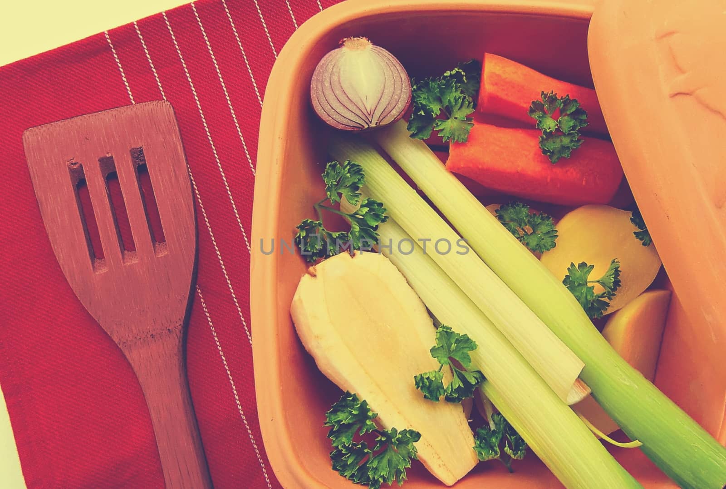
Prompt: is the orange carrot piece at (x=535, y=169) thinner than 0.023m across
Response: No.

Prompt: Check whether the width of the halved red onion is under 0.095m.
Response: Yes.

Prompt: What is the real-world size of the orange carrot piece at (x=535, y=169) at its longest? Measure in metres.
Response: 0.102m.

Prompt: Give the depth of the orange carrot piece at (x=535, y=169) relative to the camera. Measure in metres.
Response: 0.404m.

